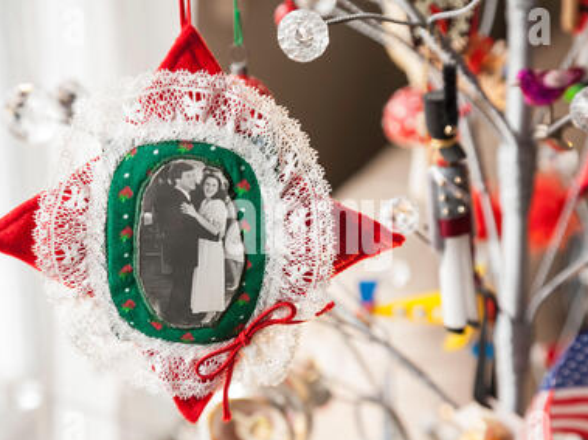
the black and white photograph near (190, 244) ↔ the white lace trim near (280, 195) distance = 0.033m.
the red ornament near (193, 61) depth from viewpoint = 0.340m.
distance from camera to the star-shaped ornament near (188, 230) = 0.339m.
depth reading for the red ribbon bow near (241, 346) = 0.348m.
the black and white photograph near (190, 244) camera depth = 0.340m.
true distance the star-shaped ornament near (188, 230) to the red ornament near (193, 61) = 0.054m.
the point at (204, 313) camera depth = 0.344m.
